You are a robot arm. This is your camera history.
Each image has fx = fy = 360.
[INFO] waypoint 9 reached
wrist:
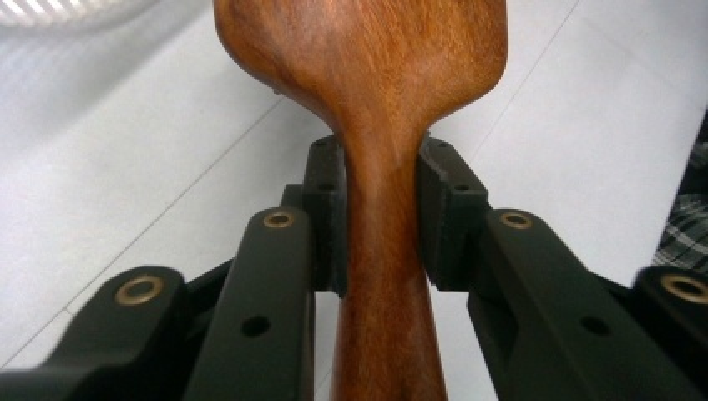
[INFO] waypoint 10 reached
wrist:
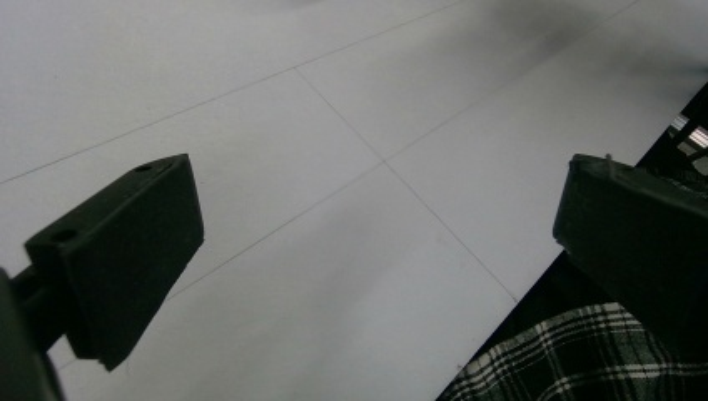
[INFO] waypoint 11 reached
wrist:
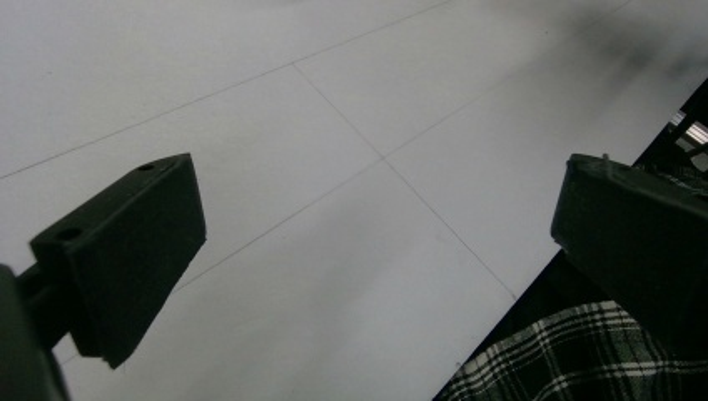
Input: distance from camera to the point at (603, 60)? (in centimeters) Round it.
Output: 33cm
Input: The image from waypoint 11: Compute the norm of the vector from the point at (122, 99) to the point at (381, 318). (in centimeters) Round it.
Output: 19cm
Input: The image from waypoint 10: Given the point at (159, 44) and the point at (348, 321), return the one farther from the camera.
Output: the point at (159, 44)
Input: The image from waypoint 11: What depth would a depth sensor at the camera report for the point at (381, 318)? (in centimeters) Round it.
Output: 17cm
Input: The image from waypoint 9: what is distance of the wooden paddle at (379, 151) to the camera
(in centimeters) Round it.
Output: 9cm
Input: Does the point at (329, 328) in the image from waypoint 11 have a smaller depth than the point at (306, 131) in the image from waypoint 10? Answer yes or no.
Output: yes
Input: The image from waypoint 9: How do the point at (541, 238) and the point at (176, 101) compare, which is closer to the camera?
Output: the point at (541, 238)
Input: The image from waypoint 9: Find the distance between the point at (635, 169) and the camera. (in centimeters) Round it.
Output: 21cm
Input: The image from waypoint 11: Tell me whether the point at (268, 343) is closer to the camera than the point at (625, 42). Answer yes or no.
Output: yes
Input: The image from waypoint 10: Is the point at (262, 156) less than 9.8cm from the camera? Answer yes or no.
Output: no
